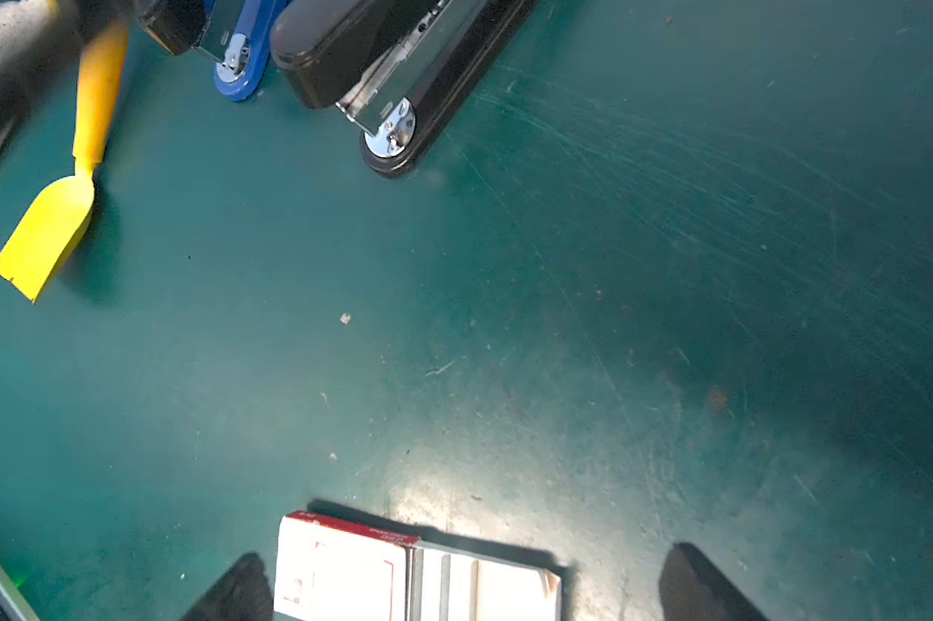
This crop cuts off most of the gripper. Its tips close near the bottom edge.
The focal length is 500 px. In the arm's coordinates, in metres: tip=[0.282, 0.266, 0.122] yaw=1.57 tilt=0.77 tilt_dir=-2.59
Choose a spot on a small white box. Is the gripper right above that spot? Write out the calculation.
Small white box: pixel (417, 605)
Going straight down, the gripper lands at: (580, 479)
Gap right in the picture ~ -0.068 m
Gap up in the picture ~ -0.051 m
Picture right, in the arm's axes = (cos(yaw), sin(yaw)) = (cos(1.57), sin(1.57)) = (0.001, 1.000)
Picture up, in the arm's axes = (-sin(yaw), cos(yaw)) = (-1.000, 0.001)
Move = gap right * picture right + gap up * picture up = -0.068 * (0.001, 1.000) + (-0.051) * (-1.000, 0.001) = (0.051, -0.068) m
Goal = tip + move = (0.282, 0.266) + (0.051, -0.068) = (0.333, 0.198) m
Length of the move = sqrt(0.051**2 + (-0.068)**2) = 0.085 m
Lined up (within 0.02 m)? 0.085 >= 0.02, so no
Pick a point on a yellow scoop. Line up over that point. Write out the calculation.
Yellow scoop: pixel (60, 192)
Going straight down, the gripper lands at: (580, 479)
Gap right in the picture ~ -0.368 m
Gap up in the picture ~ 0.164 m
Picture right, in the arm's axes = (cos(yaw), sin(yaw)) = (cos(1.57), sin(1.57)) = (0.001, 1.000)
Picture up, in the arm's axes = (-sin(yaw), cos(yaw)) = (-1.000, 0.001)
Move = gap right * picture right + gap up * picture up = -0.368 * (0.001, 1.000) + 0.164 * (-1.000, 0.001) = (-0.164, -0.368) m
Goal = tip + move = (0.282, 0.266) + (-0.164, -0.368) = (0.118, -0.102) m
Length of the move = sqrt((-0.164)**2 + (-0.368)**2) = 0.403 m
Lined up before moving (within 0.02 m)? 0.403 >= 0.02, so no
